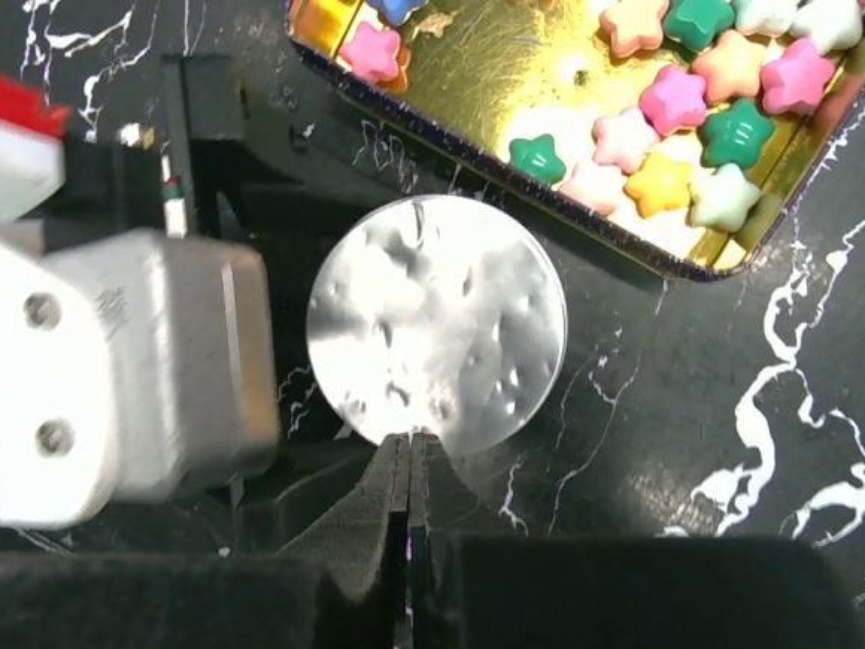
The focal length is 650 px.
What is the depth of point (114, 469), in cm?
9.8
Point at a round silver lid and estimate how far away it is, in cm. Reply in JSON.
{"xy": [439, 312], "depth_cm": 20.0}
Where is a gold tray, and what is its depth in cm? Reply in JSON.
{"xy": [513, 73], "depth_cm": 24.8}
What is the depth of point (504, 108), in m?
0.250
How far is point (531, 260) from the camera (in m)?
0.194
